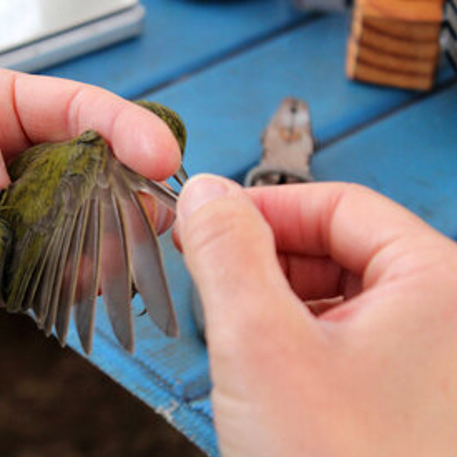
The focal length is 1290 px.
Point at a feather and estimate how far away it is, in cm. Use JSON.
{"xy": [147, 258], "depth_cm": 35.8}
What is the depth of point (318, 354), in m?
0.292
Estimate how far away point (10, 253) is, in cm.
38.4
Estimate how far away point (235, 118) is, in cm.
48.0
